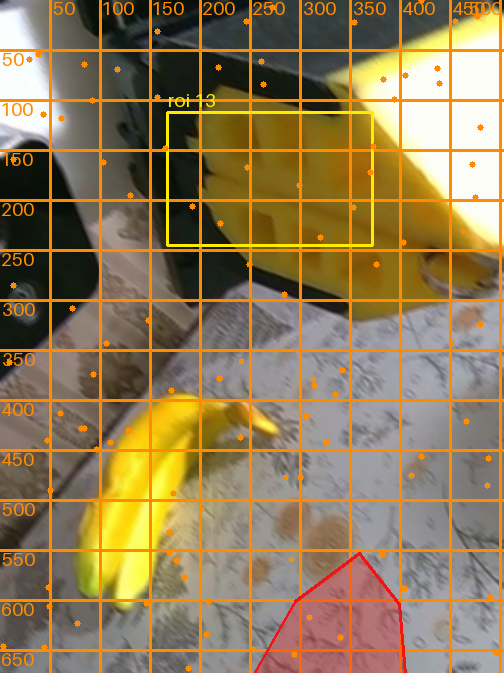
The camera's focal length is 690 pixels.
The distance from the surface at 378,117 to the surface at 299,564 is 0.333 m.
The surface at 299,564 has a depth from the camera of 0.395 m.
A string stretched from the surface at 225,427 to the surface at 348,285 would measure 0.394 m.
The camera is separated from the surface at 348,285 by 0.133 m.
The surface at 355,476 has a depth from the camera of 0.405 m.
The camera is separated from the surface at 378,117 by 0.106 m.
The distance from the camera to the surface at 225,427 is 0.518 m.
